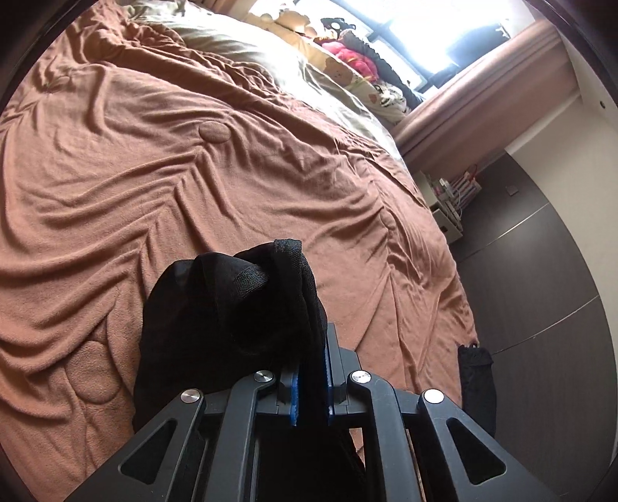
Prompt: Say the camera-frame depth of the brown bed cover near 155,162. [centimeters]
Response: The depth is 23 cm.

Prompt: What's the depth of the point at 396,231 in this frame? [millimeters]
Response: The point at 396,231 sits about 505 mm away.

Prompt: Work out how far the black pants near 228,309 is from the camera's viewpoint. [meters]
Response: Roughly 0.09 m from the viewpoint.

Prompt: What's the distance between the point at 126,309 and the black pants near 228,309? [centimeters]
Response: Approximately 13 cm.

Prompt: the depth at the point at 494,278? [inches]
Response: It's roughly 50 in from the lens.

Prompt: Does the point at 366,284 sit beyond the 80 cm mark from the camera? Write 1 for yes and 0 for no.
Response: 0

